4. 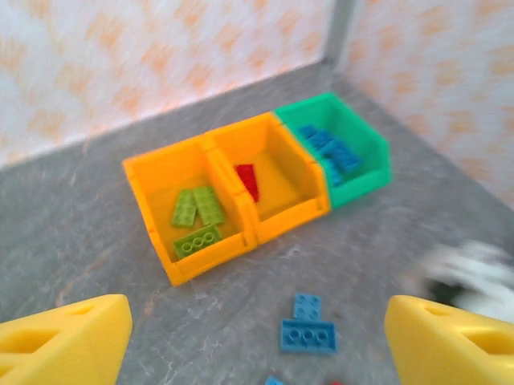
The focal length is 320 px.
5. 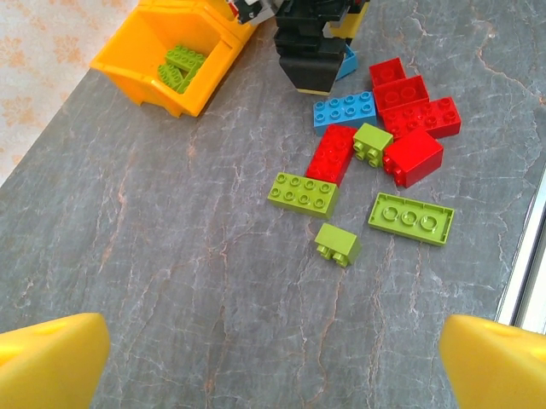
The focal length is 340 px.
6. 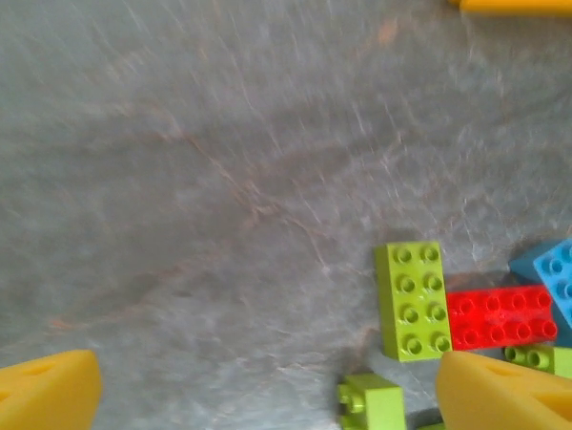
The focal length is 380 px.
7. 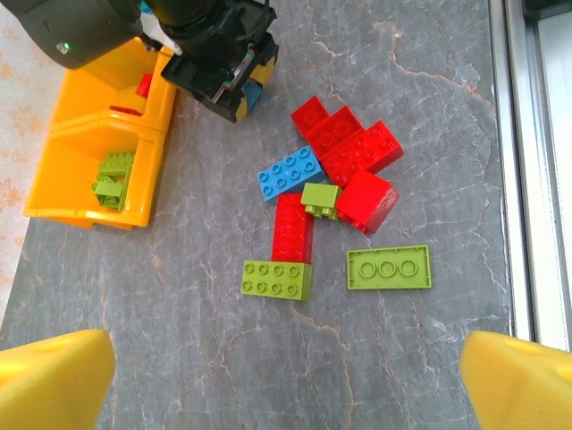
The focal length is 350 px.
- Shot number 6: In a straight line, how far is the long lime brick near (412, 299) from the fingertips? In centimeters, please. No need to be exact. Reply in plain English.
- Distance from the fingertips to the long lime brick near (412, 299): 14 cm.
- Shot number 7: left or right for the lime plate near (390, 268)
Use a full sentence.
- Compared with the jaws, the lime plate near (390, 268) is off to the right.
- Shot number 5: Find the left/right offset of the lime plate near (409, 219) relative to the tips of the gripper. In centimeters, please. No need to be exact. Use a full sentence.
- The horizontal offset in the image from the tool tip to the lime plate near (409, 219) is 12 cm right.
